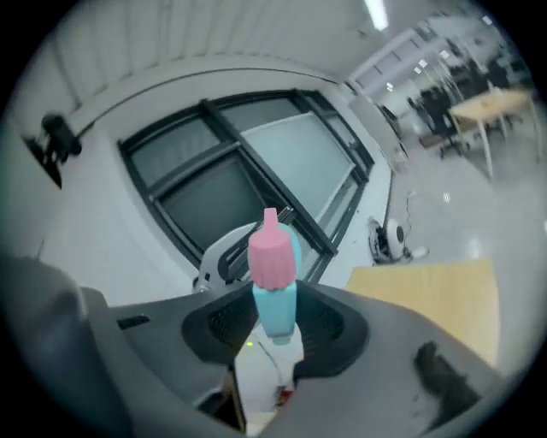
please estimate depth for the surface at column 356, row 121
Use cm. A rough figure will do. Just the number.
206
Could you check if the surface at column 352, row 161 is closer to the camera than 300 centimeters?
Yes.
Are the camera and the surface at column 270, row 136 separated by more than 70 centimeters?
Yes.
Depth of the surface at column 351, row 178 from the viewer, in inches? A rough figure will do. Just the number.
84
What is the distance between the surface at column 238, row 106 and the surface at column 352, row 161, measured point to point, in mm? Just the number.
2028
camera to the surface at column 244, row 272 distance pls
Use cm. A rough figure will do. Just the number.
88
